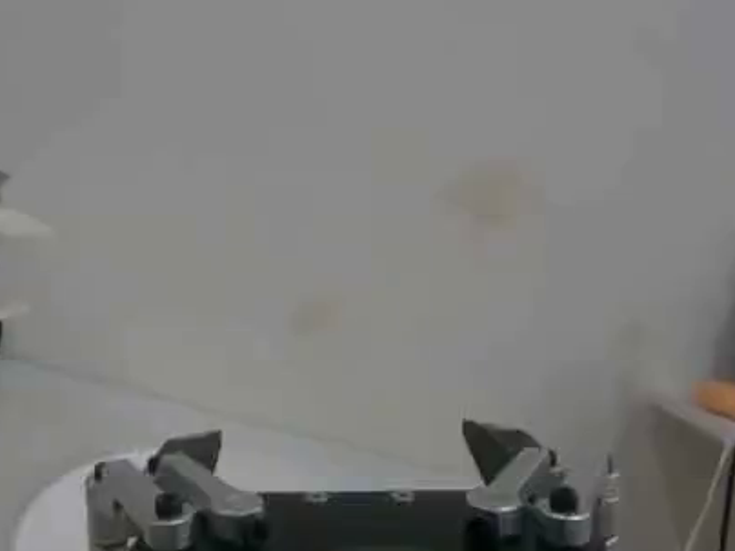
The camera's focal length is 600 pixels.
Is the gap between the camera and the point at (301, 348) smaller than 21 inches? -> No
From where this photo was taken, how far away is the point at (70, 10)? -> 25.3 inches
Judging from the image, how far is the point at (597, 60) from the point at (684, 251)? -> 9.1 inches
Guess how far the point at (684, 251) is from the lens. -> 27.0 inches
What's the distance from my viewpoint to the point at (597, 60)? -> 26.3 inches
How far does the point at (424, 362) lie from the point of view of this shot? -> 27.0 inches
